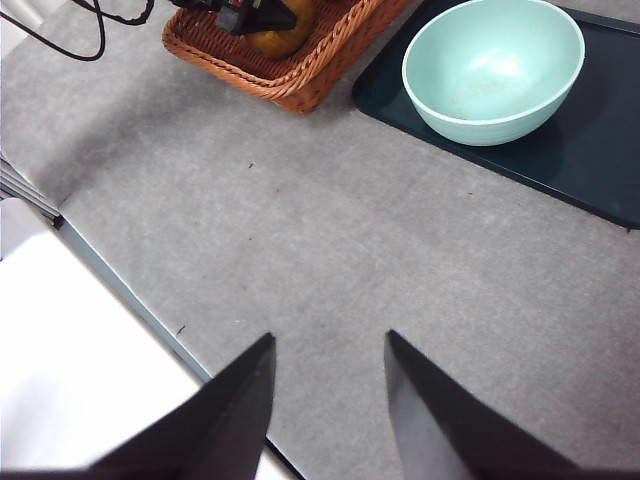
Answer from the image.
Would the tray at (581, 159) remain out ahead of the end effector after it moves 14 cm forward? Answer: yes
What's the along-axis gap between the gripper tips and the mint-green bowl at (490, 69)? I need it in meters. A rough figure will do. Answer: 0.29 m
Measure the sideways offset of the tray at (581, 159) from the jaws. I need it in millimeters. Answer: right by 179 mm
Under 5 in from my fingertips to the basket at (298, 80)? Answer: no
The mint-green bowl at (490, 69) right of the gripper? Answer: yes
